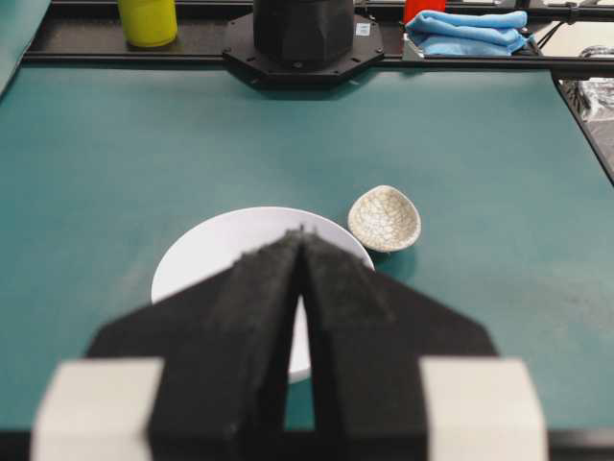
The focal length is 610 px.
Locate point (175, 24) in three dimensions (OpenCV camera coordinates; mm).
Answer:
(-160, -267, 807)

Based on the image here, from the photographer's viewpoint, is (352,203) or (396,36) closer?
(352,203)

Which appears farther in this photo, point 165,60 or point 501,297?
point 165,60

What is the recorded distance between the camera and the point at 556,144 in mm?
647

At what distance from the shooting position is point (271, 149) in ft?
2.075

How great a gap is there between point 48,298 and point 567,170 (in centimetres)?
49.9

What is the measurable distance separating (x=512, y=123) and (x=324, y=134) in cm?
21.2

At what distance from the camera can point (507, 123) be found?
678 millimetres

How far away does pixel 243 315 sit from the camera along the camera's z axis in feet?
0.240

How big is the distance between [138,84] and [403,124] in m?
0.316

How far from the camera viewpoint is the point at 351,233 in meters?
0.515

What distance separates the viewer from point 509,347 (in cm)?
44.9

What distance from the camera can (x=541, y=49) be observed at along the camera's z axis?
85.7 centimetres

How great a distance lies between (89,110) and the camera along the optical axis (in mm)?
680

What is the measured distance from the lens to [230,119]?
67.5 cm

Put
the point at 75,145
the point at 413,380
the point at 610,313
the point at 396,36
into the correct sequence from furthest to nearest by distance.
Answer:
the point at 396,36 > the point at 75,145 > the point at 610,313 > the point at 413,380

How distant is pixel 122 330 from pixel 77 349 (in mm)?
399

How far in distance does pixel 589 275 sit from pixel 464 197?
13.2 centimetres

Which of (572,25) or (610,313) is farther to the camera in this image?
(572,25)

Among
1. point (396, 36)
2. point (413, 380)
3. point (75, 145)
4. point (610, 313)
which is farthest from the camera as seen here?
point (396, 36)

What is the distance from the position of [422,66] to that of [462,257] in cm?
33.6

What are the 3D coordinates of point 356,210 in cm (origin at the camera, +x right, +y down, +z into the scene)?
(5.2, -1.3, 52.4)

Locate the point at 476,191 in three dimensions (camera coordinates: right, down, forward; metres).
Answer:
(0.173, -0.033, 0.586)
